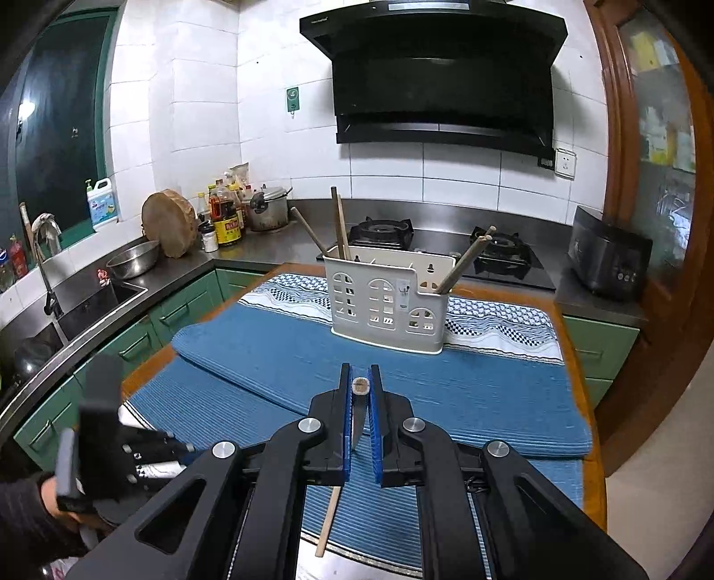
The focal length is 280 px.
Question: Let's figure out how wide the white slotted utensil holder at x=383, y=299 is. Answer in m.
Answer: around 0.185 metres

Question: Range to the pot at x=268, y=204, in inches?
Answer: around 44.8 inches

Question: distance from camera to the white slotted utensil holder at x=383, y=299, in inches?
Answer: around 15.8 inches

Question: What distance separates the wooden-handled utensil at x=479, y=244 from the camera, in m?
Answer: around 0.274 metres

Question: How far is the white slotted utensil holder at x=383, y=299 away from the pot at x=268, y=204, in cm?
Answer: around 96.2 centimetres

